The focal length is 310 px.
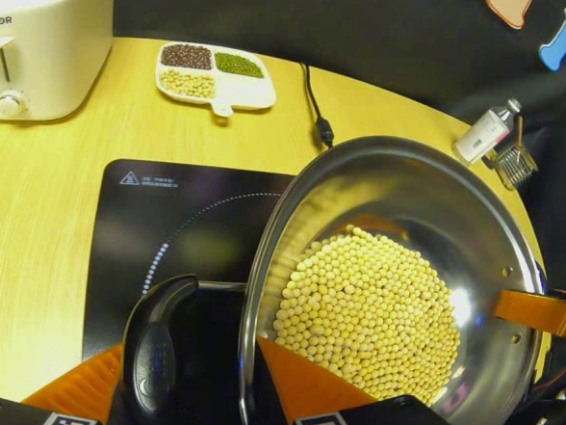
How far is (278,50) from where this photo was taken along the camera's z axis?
460mm

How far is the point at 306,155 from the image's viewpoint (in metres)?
0.363

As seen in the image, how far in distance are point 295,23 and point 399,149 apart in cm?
36.6

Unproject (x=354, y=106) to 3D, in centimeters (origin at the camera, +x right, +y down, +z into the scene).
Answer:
(12.9, -19.5, 48.1)

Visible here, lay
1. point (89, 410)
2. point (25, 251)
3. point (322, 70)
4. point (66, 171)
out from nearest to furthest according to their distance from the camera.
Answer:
point (89, 410) → point (25, 251) → point (66, 171) → point (322, 70)

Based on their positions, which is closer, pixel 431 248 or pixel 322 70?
pixel 431 248

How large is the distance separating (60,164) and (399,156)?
282 millimetres

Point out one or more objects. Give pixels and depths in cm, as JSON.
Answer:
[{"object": "worktop", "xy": [4, 244], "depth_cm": 16.5}, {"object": "pot", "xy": [398, 196], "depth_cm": 22.5}, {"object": "induction cooktop", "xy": [167, 215], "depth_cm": 19.4}]

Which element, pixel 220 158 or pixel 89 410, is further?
pixel 220 158

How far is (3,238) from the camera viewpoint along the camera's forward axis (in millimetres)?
167

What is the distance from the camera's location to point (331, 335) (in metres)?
0.179

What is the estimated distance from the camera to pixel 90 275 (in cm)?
15.3

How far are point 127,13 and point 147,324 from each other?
0.484 meters

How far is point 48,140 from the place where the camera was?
0.751 feet

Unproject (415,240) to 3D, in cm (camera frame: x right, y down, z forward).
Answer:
(11.5, 2.6, 24.6)

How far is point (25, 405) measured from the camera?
0.047 m

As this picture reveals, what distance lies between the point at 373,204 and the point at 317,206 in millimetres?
60

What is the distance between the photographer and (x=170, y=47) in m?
0.365
